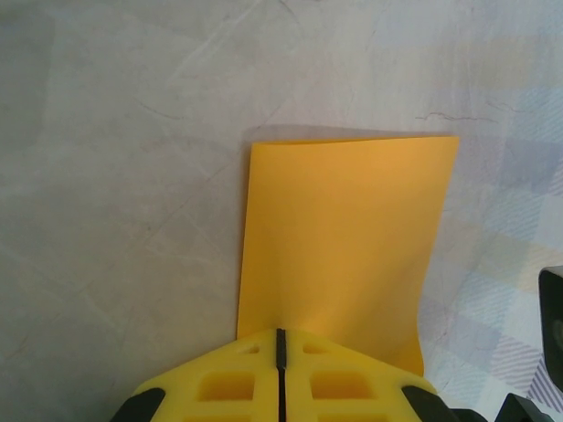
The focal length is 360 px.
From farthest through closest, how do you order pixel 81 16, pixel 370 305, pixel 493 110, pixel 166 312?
pixel 493 110 > pixel 370 305 > pixel 166 312 > pixel 81 16

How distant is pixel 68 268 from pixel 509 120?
0.619ft

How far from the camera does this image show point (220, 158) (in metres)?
0.07

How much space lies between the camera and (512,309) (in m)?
0.30

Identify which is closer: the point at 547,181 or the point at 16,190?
the point at 16,190

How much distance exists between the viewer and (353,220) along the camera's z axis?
98mm

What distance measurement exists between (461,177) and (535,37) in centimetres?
7.7

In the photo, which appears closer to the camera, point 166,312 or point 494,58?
point 166,312

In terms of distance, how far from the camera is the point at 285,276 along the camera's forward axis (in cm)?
8.6

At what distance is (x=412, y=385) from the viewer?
6.3 centimetres

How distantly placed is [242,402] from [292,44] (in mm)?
67

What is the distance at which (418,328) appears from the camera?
0.535ft

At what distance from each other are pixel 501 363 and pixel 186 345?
1.200 ft

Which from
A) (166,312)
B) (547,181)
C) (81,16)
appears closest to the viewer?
(81,16)

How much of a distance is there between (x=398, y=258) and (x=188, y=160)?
0.09 metres

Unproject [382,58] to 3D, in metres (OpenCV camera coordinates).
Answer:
(0.026, -0.039, 0.092)

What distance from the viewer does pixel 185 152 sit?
0.206 ft

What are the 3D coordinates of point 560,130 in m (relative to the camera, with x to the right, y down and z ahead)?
(0.190, -0.055, 0.243)

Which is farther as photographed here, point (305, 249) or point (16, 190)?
point (305, 249)

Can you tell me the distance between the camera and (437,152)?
0.12 meters

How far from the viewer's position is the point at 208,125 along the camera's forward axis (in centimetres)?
6.4

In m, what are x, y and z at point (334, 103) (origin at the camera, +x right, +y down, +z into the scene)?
(0.012, -0.025, 0.085)
